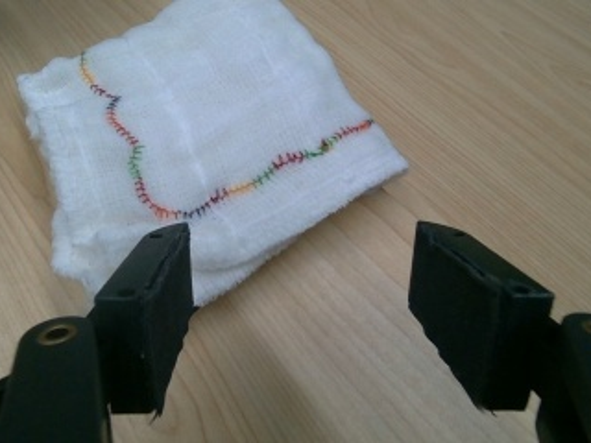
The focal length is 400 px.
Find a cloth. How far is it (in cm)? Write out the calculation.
Location: (200, 126)
Edges: (54, 231), (321, 48)
Size in pixels = √((321 − 54)² + (231 − 48)²) = 324 px
Actual size ≈ 13.2 cm
Depth = focal length × actual size / size in pixels = 400 × 13.2 / 324 = 16.3 cm
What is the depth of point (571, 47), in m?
0.271
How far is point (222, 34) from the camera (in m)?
0.178
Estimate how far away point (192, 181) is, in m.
0.155
